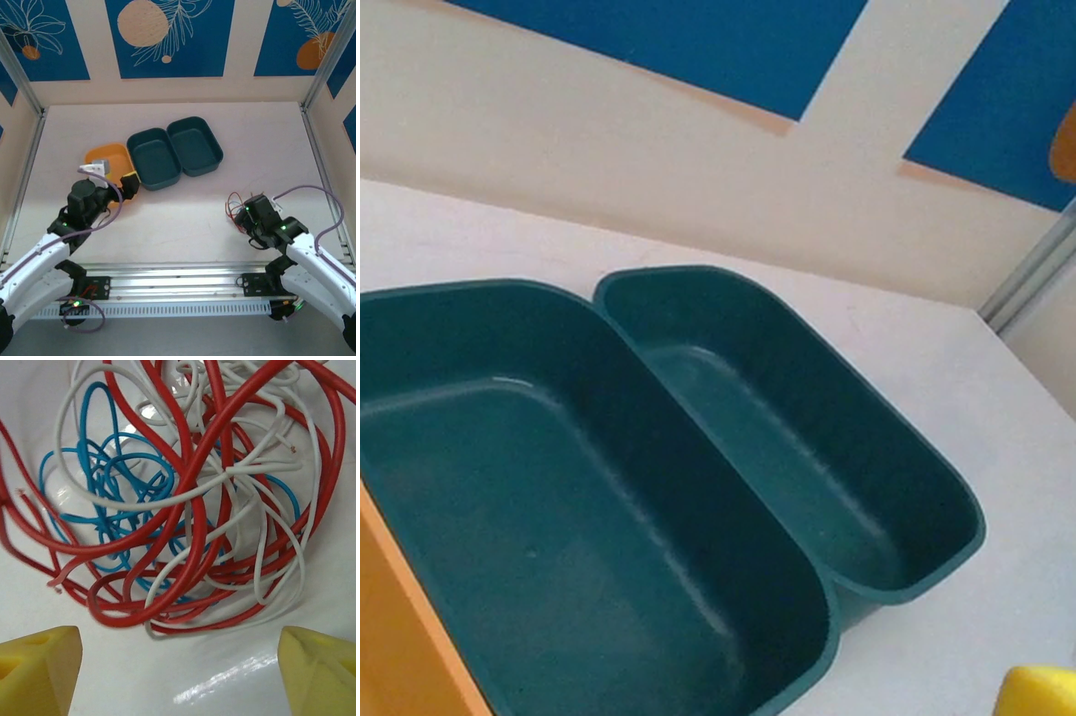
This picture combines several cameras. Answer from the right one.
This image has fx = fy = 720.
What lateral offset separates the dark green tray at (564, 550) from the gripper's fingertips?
Just about 1.2in left.
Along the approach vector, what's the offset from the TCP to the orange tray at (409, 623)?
4.5in.
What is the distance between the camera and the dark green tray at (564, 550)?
Close to 13.8in.
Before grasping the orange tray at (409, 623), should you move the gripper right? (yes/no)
No
